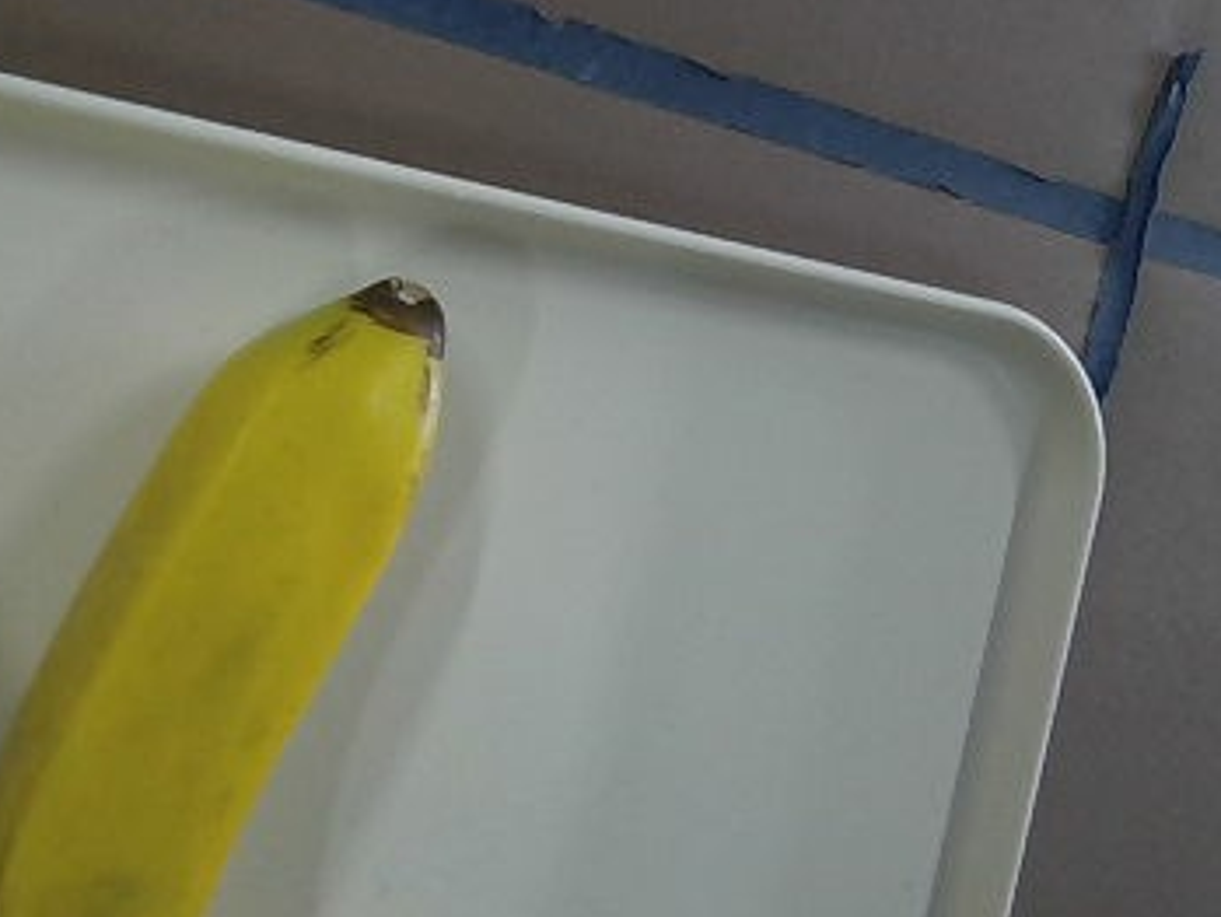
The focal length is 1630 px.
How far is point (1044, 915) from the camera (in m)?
0.345
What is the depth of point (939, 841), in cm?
32.6
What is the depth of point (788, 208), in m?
0.299
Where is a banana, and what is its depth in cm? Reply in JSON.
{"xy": [229, 582], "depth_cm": 22.3}
